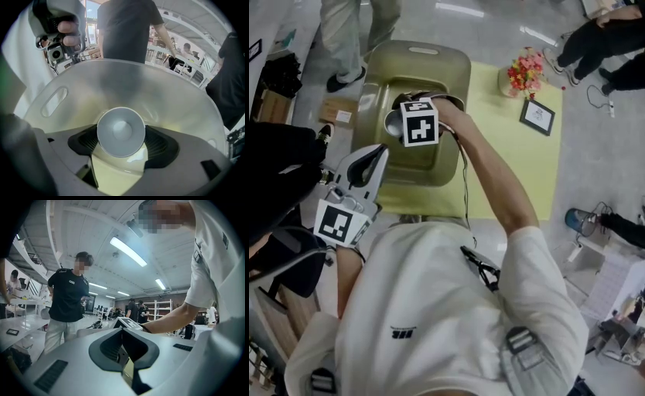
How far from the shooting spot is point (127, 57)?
0.452 meters

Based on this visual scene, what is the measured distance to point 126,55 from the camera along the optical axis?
1.453ft

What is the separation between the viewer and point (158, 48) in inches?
20.35
